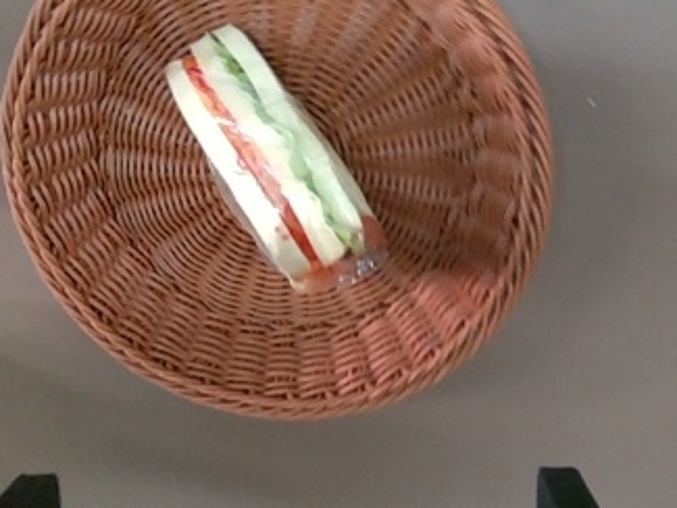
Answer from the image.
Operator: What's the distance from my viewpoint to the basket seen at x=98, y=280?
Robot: 0.482 meters
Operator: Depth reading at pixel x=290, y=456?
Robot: 0.564 meters
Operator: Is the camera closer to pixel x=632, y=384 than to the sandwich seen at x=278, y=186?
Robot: no
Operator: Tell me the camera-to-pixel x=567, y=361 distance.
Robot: 0.513 meters
